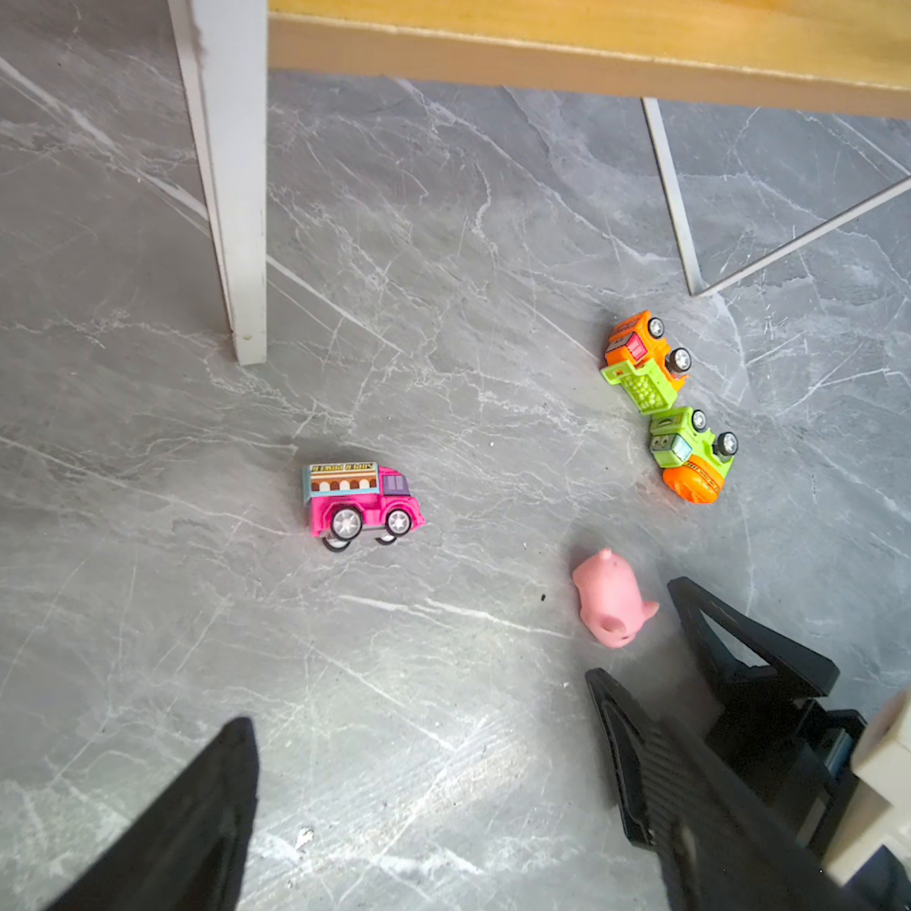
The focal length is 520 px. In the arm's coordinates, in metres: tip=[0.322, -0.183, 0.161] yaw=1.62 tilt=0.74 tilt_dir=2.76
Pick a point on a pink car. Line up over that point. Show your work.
Pink car: at (359, 496)
Spot straight below the gripper: (331, 639)
Offset right in the image: about 0.006 m
Offset up in the image: about 0.058 m
Image right, in the arm's axes = (cos(yaw), sin(yaw)) = (cos(1.62), sin(1.62)) = (-0.049, 0.999)
Image up, in the arm's axes = (-sin(yaw), cos(yaw)) = (-0.999, -0.049)
Move = offset right * image right + offset up * image up = 0.006 * (-0.049, 0.999) + 0.058 * (-0.999, -0.049) = (-0.058, 0.003) m
Goal = tip + move = (0.322, -0.183) + (-0.058, 0.003) = (0.264, -0.180) m
Length of the move = sqrt((-0.058)^2 + 0.003^2) = 0.058 m
Lined up before the move (within 0.02 m)? 0.058 >= 0.02, so no
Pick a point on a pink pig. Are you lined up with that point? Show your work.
Pink pig: at (615, 612)
Spot straight below the gripper: (331, 639)
Offset right in the image: about 0.136 m
Offset up in the image: about 0.008 m
Image right, in the arm's axes = (cos(yaw), sin(yaw)) = (cos(1.62), sin(1.62)) = (-0.049, 0.999)
Image up, in the arm's axes = (-sin(yaw), cos(yaw)) = (-0.999, -0.049)
Move = offset right * image right + offset up * image up = 0.136 * (-0.049, 0.999) + 0.008 * (-0.999, -0.049) = (-0.015, 0.135) m
Goal = tip + move = (0.322, -0.183) + (-0.015, 0.135) = (0.307, -0.048) m
Length of the move = sqrt((-0.015)^2 + 0.135^2) = 0.136 m
Lined up (within 0.02 m)? 0.136 >= 0.02, so no
